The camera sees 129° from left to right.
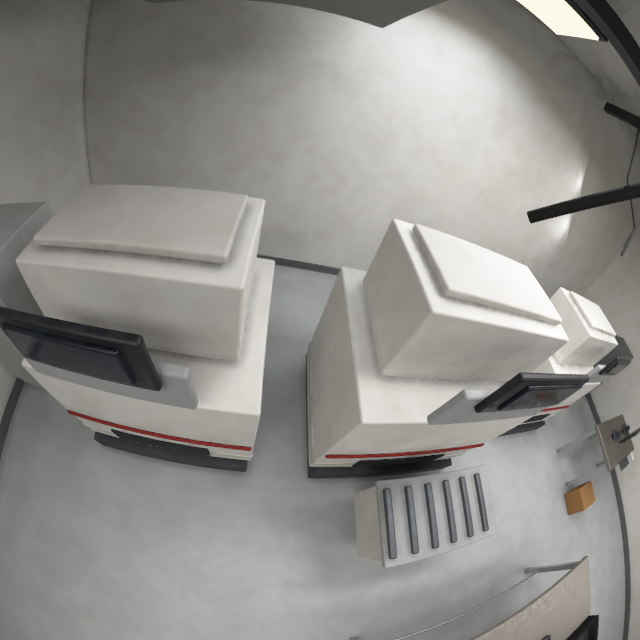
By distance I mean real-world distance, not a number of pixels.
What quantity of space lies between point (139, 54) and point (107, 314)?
271.7 centimetres

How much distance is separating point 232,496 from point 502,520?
282.1cm

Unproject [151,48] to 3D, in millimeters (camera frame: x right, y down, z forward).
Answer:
(-1604, -2585, 1446)

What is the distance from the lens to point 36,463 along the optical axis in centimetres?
134.3

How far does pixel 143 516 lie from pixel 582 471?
18.936 ft

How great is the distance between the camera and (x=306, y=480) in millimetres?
2100

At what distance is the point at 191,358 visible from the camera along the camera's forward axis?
1235 mm

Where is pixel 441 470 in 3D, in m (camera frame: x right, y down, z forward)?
(1.229, 1.522, 2.409)

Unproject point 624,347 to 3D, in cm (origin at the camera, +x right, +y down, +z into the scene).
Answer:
(514.8, 46.5, 277.3)

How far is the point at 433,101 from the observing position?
208.3 centimetres

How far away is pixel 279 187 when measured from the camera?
286.3 centimetres

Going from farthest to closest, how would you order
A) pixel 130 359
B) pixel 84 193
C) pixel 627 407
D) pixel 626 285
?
pixel 626 285 > pixel 627 407 > pixel 84 193 > pixel 130 359

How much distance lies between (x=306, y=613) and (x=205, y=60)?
15.626ft

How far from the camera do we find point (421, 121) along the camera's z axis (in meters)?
2.269

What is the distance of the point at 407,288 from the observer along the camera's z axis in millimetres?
1256

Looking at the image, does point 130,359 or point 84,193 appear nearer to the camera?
point 130,359

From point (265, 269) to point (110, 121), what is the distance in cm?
266.1

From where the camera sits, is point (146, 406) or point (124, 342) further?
point (146, 406)

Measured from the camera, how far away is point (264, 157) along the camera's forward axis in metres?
2.577

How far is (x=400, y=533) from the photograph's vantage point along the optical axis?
1.363 metres

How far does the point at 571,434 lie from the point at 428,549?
12.937 feet

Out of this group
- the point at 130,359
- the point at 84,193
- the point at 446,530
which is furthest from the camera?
the point at 446,530

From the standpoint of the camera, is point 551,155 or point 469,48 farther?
point 551,155
